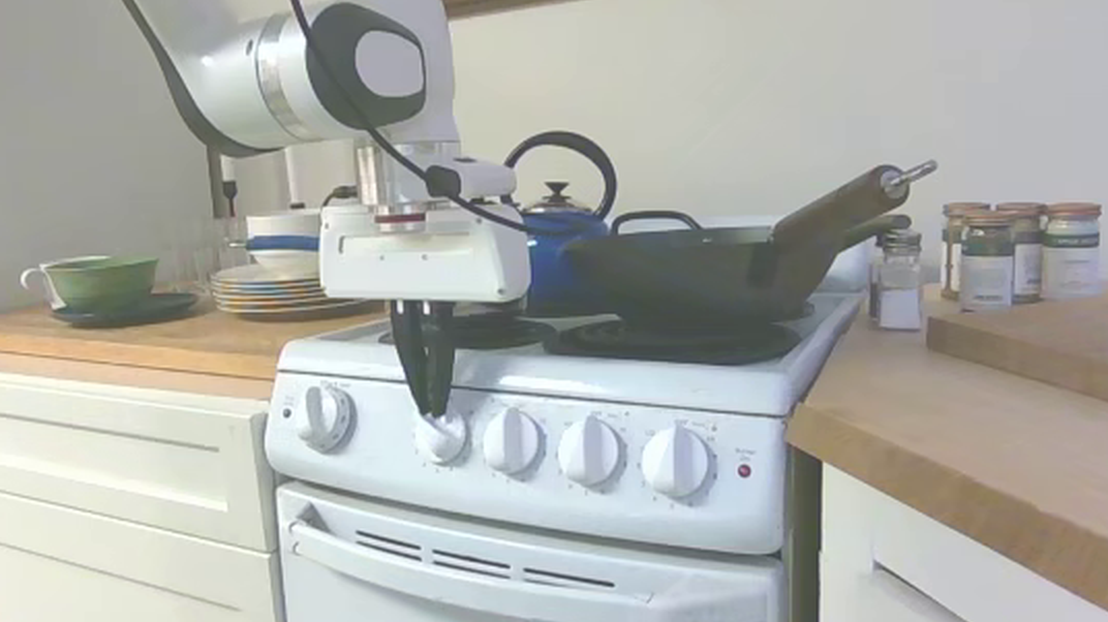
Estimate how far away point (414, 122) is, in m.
0.623
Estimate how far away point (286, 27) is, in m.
0.545
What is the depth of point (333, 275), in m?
0.707
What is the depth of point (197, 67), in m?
0.579
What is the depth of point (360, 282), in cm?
69.1
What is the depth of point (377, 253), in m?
0.678
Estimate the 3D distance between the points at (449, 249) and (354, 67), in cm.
16.0
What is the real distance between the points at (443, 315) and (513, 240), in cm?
9.4
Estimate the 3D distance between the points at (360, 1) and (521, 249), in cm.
21.4
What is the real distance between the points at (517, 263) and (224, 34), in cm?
26.8
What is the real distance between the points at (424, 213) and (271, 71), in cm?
15.4
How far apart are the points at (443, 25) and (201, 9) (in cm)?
17.7
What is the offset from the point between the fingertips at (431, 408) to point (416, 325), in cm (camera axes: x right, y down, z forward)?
-1.0, -7.1, -1.3
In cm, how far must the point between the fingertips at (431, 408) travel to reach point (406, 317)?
8.1
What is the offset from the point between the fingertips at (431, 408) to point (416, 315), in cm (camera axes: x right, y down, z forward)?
-0.9, -8.0, -2.0
